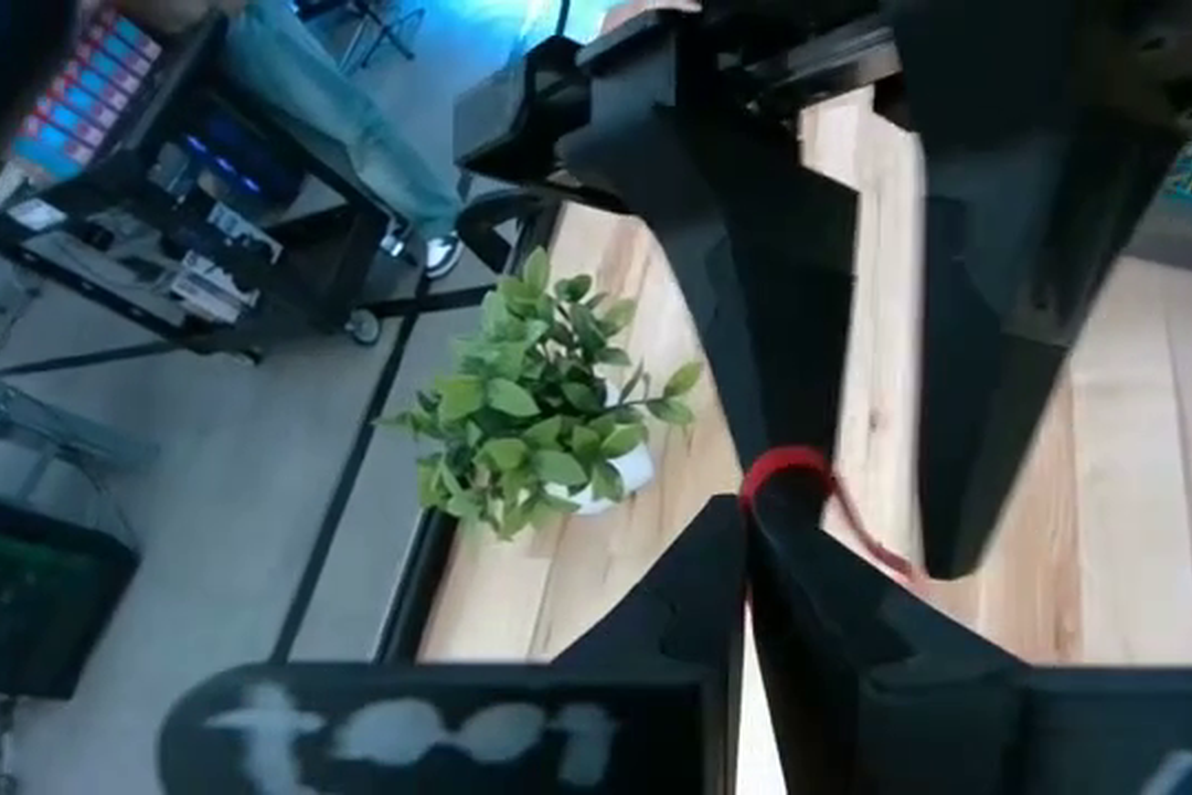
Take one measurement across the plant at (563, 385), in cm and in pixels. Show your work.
Actual size: about 15.3 cm
Opposite edges: (449, 511), (635, 308)
Size in pixels = sqrt((635 - 449)^2 + (511 - 308)^2) = 275 px
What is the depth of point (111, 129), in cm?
165.8
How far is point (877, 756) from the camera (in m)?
0.057
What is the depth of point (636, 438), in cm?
36.5
